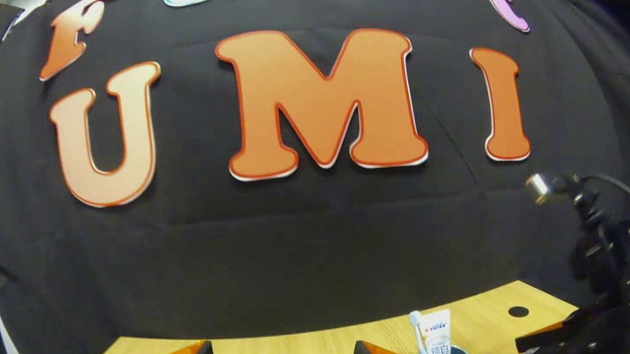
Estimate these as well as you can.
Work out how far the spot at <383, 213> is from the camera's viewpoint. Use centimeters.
Looks like 55.4 cm.

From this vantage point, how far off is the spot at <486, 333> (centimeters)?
The depth is 45.8 cm.

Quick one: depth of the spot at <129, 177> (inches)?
I'd say 18.8 in.

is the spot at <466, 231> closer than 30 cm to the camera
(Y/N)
N

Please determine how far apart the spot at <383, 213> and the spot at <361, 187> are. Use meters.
Around 0.079 m, point to point.

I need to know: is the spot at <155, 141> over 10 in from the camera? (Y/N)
Y

